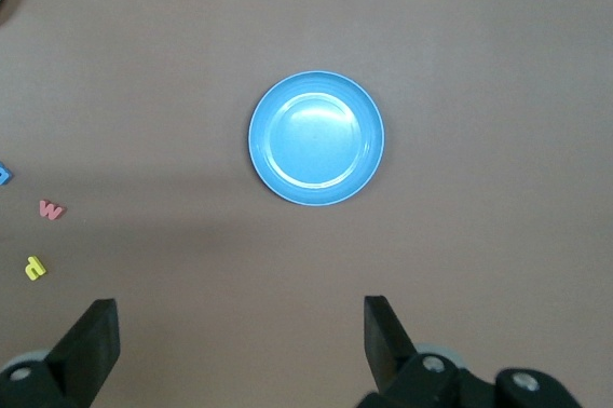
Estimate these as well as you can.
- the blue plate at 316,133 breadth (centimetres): 20
